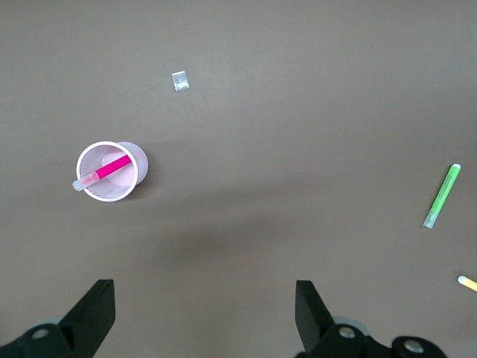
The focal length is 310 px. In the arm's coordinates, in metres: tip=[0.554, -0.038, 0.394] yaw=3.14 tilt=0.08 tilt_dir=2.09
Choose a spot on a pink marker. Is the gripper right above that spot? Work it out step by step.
Pink marker: at (101, 173)
Where the gripper would land: (211, 170)
Error right in the image ≈ -0.165 m
Error up in the image ≈ 0.013 m
Image right, in the arm's axes = (cos(yaw), sin(yaw)) = (cos(3.14), sin(3.14)) = (-1.000, 0.002)
Image up, in the arm's axes = (-sin(yaw), cos(yaw)) = (-0.002, -1.000)
Move = error right × image right + error up × image up = -0.165 × (-1.000, 0.002) + 0.013 × (-0.002, -1.000) = (0.165, -0.013) m
Target = tip + move = (0.554, -0.038) + (0.165, -0.013) = (0.719, -0.051) m
Length of the move = √(0.165² + (-0.013)²) = 0.166 m
Lined up (within 0.02 m)? 0.166 ≥ 0.02, so no
